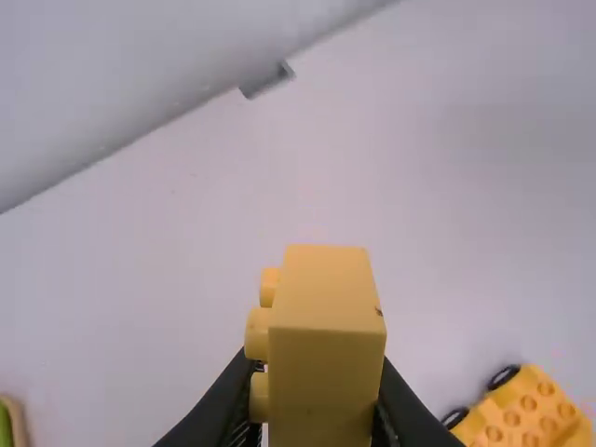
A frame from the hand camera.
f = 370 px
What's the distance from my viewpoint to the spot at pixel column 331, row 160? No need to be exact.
Around 15 inches.

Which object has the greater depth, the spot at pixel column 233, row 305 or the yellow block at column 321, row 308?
The spot at pixel column 233, row 305.

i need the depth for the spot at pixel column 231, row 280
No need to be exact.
Around 14 inches.

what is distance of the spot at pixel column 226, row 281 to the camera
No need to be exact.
Around 14 inches.

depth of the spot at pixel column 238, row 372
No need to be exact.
Around 3 inches.

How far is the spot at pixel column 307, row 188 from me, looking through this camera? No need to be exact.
Around 15 inches.

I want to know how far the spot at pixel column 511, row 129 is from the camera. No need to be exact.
Around 15 inches.

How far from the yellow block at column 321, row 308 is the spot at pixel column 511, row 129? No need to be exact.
Around 15 inches.

